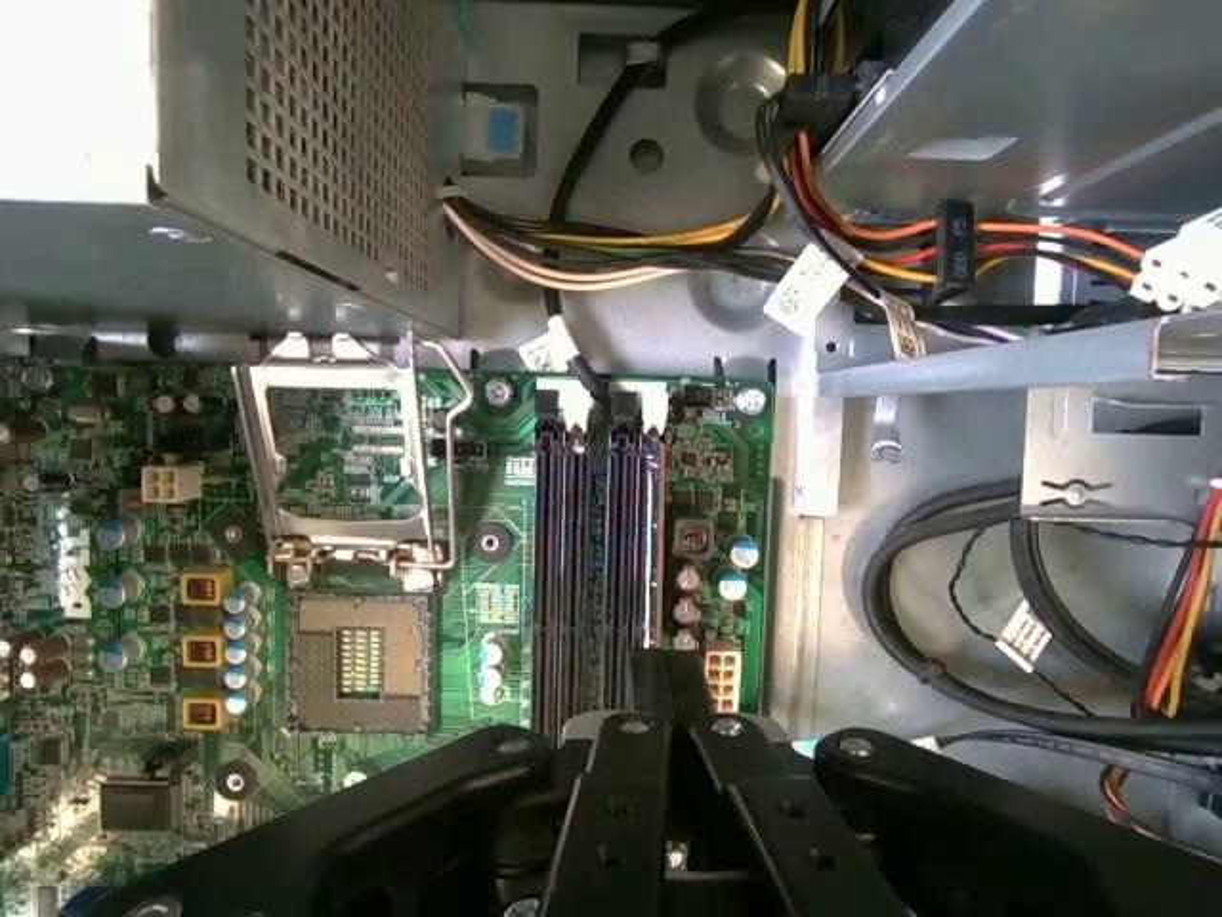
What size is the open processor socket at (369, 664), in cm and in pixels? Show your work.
Physical span: about 3.9 cm
Opposite edges: (294, 664), (428, 664)
Span in pixels = 428 - 294 = 134 px
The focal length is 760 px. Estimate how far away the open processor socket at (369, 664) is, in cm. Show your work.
Distance from the camera = focal length * physical span / span in pixels = 760 * 3.9 / 134 = 22.1 cm
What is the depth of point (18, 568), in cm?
22.0
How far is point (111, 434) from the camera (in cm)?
21.6
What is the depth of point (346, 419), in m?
0.217
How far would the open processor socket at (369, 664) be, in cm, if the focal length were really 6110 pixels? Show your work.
Distance from the camera = focal length * physical span / span in pixels = 6110 * 3.9 / 134 = 177.8 cm
